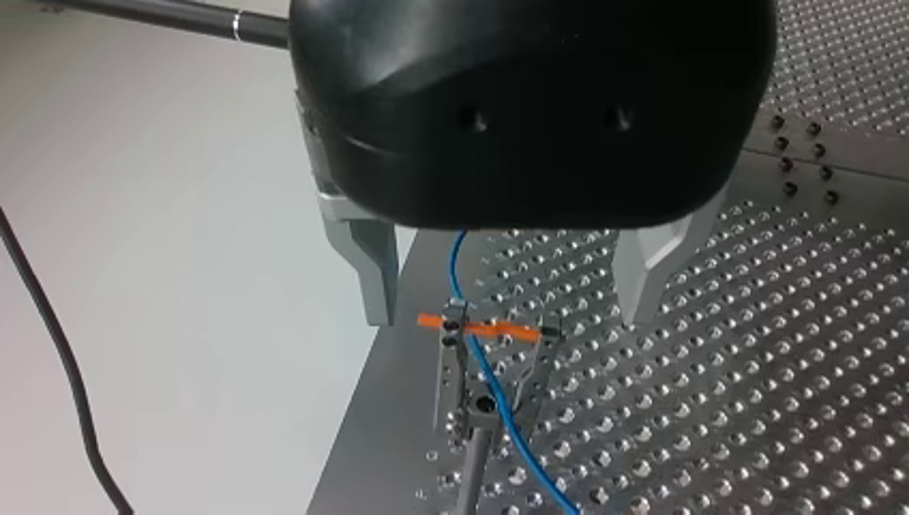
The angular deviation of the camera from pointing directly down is 44 deg.
